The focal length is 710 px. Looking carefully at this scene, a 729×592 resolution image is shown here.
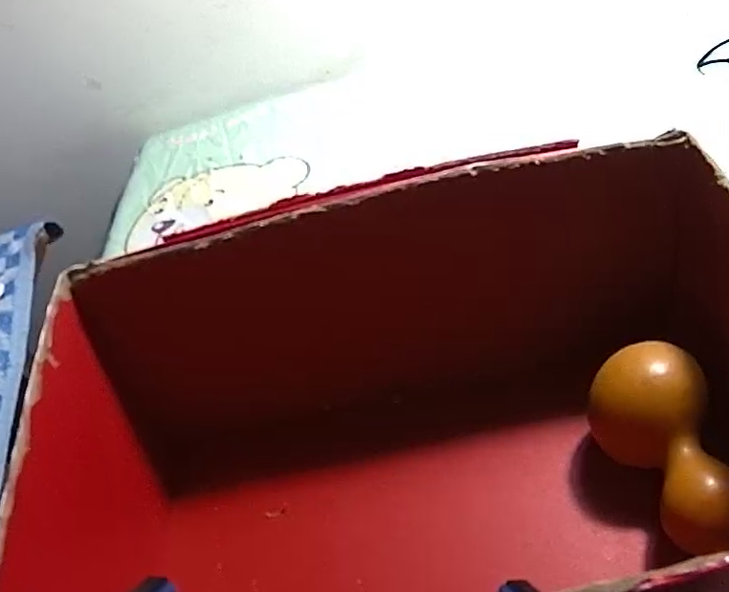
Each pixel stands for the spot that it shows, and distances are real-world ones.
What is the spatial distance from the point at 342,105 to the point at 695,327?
0.416 meters

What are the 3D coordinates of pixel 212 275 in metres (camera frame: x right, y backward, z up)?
(-0.069, -0.322, 0.010)

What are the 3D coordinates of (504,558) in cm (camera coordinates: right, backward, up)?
(6.5, -30.2, -11.7)

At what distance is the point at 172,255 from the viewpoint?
0.311 m

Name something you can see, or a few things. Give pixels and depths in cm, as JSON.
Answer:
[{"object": "orange gourd", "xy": [655, 415], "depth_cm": 28.6}, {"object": "open red cardboard box", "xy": [91, 377], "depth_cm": 31.6}]

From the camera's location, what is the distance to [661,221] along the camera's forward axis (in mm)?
320

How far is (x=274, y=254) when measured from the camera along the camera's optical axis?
318mm

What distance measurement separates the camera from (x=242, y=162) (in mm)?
616

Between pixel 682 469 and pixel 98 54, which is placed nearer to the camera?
pixel 682 469

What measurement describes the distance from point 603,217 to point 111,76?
532mm

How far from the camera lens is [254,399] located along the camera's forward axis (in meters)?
0.378

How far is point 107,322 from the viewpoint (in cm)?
32.9

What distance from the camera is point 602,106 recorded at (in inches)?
22.15

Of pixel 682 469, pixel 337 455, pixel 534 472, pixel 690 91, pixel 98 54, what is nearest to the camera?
pixel 682 469

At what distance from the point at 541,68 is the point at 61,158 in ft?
1.628

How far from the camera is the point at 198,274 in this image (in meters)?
0.320

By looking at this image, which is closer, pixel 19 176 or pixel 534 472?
pixel 534 472

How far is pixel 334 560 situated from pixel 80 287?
17.7 centimetres
